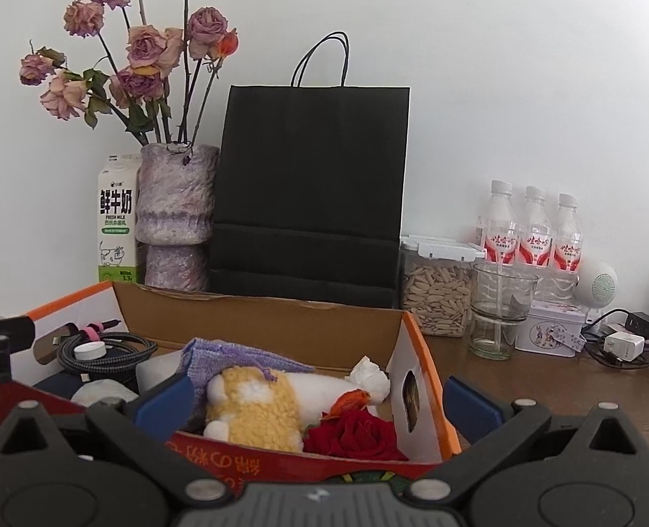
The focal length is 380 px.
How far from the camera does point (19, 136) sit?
660 mm

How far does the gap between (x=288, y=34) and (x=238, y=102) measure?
0.601ft

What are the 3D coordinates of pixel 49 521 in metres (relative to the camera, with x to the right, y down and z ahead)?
(-0.041, 0.038, 0.036)

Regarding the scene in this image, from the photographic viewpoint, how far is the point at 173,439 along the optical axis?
0.491 ft

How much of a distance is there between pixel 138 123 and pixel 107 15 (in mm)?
376

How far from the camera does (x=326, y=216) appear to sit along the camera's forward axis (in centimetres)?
49.4

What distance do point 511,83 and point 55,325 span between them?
2.298 feet

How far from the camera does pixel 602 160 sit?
1.711 ft

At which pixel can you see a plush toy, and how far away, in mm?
(263,407), 210 mm

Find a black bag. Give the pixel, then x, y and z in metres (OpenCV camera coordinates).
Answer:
[314,194], at (-0.013, -0.090, 0.493)

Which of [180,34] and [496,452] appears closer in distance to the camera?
[496,452]

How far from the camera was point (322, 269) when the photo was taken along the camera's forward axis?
503 mm

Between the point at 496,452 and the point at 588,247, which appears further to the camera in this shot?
the point at 588,247

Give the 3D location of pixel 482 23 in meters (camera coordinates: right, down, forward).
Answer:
(0.265, -0.410, 0.514)

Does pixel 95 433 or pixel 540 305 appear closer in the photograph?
pixel 95 433

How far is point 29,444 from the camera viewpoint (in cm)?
6.0

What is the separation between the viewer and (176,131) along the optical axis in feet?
1.634

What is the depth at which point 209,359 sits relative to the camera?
0.724 feet

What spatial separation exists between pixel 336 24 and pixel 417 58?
14.5cm
